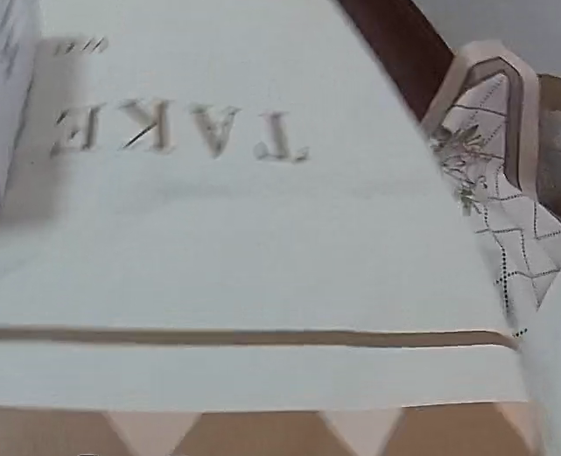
Figure out the depth difference between the surface at [313, 58] and the closer surface at [94, 133]
The gap is 2.4 inches.
Where along the depth axis is the surface at [99, 175], counting from the camera?
Its depth is about 7.1 inches.
Distance of the surface at [136, 223] from the lens?
The surface at [136, 223] sits about 6.8 inches away.
In this picture, how far from the camera is the surface at [19, 86]?
I'd estimate 7.4 inches.
